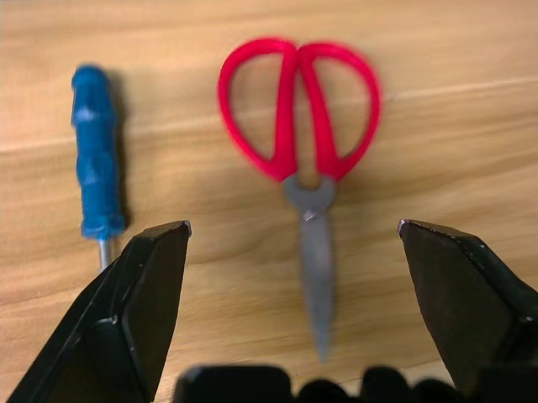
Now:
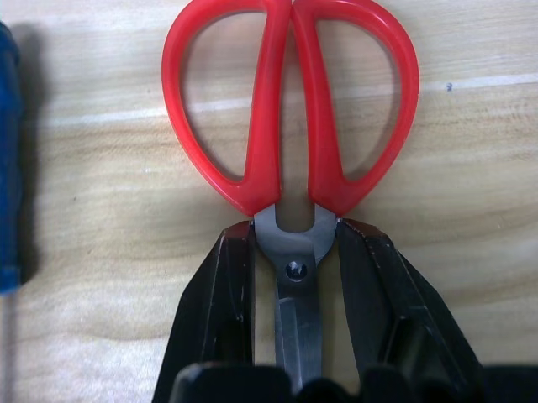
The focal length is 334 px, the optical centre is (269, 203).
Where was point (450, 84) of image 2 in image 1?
[397, 96]
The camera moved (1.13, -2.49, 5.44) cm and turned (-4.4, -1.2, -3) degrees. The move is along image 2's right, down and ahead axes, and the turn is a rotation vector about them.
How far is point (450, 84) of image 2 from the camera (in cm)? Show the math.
In image 1: (397, 96)
Lens distortion: small
With the camera's turn undone = (397, 96) rotated by (4.4, 1.2, 3) degrees = (415, 73)
Disparity in x = 415 - 450 = -35 px
Pixels from centre = 415 - 269 = 146 px
Depth = (focal length * move right - pixels from centre * move ahead) / disparity = (334 * 1.13 - 146 * 5.44) / (-35) = (377.42 - 794.24) / (-35) = -416.82 / (-35) = 11.9 cm
